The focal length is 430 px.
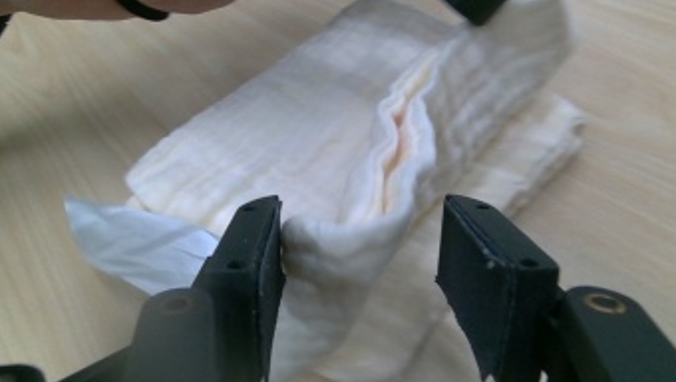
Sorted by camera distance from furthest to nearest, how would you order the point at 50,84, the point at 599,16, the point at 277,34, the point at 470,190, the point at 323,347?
the point at 50,84, the point at 277,34, the point at 599,16, the point at 470,190, the point at 323,347

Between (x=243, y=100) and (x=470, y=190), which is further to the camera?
(x=243, y=100)

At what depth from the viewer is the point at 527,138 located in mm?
160

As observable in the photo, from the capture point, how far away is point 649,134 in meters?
0.158

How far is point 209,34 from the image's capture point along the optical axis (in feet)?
0.834

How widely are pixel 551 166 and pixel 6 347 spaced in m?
0.214

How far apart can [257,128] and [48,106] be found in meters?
0.152

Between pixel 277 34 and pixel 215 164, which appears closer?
pixel 215 164

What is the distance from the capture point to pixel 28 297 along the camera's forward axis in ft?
0.563

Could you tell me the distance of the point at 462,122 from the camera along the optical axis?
0.487 feet

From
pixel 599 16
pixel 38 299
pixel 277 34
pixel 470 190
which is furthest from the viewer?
pixel 277 34

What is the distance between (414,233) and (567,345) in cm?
8.5

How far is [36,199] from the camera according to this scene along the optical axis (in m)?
0.205

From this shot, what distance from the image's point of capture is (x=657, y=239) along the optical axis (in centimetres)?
13.6

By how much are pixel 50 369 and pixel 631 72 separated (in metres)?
0.248

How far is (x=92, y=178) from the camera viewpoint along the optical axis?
205 millimetres

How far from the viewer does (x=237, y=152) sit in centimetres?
17.9

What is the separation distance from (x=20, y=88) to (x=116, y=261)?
0.179 metres

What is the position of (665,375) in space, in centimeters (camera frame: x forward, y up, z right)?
(5.1, -2.2, 3.8)

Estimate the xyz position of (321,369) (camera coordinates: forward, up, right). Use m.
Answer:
(0.123, -0.051, -0.005)

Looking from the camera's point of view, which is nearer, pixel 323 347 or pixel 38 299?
pixel 323 347

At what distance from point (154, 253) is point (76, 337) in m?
0.042

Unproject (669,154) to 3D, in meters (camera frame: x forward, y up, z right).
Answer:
(0.152, 0.013, 0.114)
